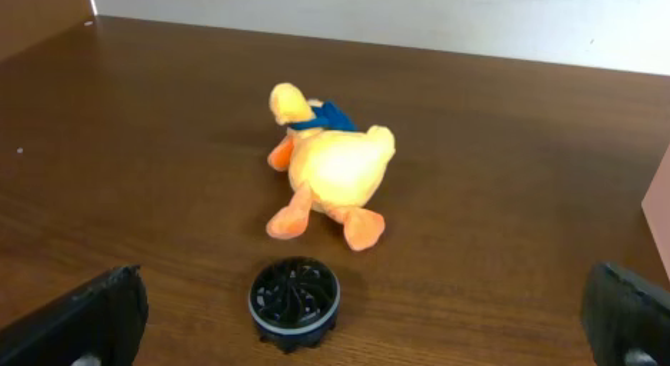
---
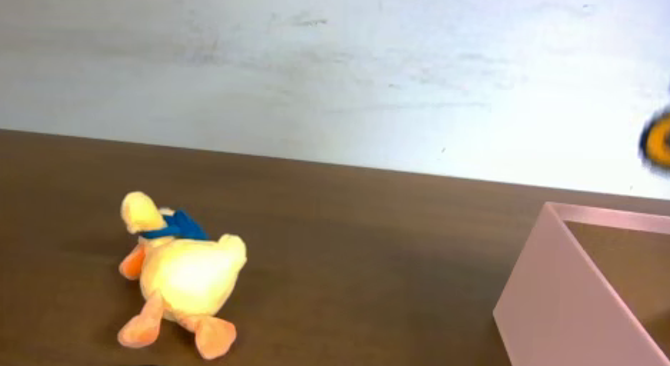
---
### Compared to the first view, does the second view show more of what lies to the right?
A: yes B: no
A

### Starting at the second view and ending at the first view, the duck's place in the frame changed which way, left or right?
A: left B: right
B

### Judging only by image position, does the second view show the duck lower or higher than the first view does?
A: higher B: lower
B

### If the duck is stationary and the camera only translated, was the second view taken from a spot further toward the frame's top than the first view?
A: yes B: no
A

